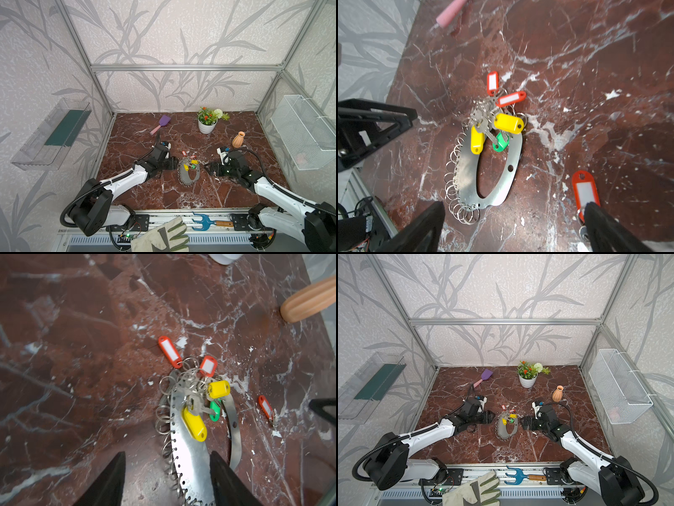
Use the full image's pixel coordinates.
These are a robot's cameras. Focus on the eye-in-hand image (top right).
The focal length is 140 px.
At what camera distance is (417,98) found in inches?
16.33

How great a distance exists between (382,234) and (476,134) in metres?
0.342

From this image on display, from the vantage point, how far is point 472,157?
0.794 ft

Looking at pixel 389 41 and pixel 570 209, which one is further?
pixel 389 41

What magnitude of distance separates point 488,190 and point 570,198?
117 mm

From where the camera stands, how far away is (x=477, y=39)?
32.0cm

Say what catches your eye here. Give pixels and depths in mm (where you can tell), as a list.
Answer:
- tabletop (622, 65): 155 mm
- keyring (466, 174)

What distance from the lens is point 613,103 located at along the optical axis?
151 millimetres

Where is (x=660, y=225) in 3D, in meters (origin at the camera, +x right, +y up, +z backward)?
(0.130, -0.078, -0.113)

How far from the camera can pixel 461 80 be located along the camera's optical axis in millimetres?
318

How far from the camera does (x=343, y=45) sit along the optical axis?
517 mm

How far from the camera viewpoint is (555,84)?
0.194m

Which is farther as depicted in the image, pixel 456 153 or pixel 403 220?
pixel 403 220

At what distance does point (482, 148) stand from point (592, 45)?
20.6 cm

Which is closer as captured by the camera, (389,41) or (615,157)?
(615,157)

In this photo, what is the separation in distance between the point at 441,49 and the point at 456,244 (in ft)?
1.389

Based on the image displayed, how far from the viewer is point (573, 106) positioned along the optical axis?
174mm

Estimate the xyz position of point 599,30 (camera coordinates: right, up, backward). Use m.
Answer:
(0.120, 0.115, -0.177)
